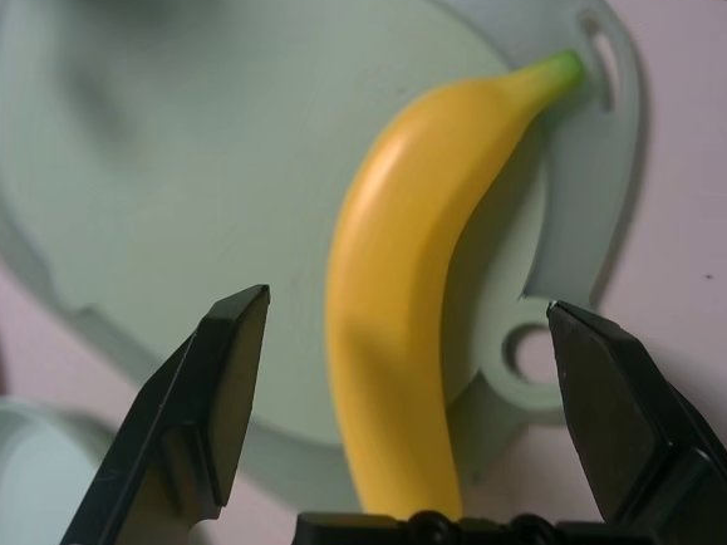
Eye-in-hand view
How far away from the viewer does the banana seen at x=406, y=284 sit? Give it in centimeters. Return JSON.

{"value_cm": 14.6}

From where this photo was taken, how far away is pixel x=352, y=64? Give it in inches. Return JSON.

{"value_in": 7.3}

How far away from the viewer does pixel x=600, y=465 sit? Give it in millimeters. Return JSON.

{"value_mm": 95}

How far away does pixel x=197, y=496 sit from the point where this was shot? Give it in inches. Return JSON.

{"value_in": 3.4}

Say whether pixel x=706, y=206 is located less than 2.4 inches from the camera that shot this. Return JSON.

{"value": false}

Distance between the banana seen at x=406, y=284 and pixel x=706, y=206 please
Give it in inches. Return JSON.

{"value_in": 3.4}

